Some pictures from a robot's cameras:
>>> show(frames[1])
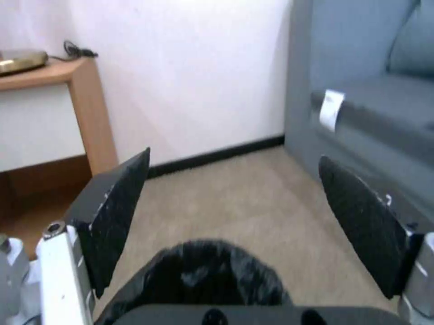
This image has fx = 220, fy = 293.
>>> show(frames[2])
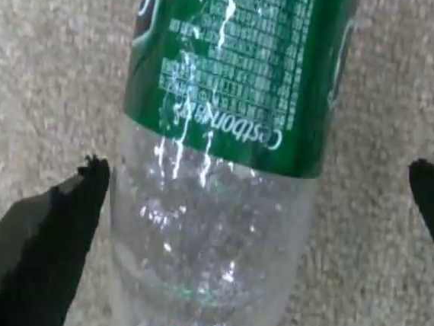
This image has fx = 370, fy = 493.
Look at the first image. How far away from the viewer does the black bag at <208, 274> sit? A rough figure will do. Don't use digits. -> Three hundred fifty-two millimetres.
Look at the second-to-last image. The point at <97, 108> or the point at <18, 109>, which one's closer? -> The point at <18, 109>.
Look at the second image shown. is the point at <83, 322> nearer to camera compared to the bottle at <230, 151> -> No.
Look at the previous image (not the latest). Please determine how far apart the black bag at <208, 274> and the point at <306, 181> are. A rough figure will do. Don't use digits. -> Seven hundred forty-eight millimetres.
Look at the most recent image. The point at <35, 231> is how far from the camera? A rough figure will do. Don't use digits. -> Eighty-seven millimetres.
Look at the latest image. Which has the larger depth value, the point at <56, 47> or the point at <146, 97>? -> The point at <56, 47>.
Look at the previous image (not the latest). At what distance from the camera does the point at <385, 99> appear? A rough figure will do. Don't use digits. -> Six hundred seventy-eight millimetres.
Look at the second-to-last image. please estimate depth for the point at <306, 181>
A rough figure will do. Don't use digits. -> Nine hundred seventy-six millimetres.
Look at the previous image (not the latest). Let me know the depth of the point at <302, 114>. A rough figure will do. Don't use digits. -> One thousand two millimetres.
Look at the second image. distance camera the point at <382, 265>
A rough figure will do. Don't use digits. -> One hundred thirty-six millimetres.
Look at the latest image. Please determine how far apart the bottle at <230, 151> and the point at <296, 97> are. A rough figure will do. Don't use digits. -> Nineteen millimetres.
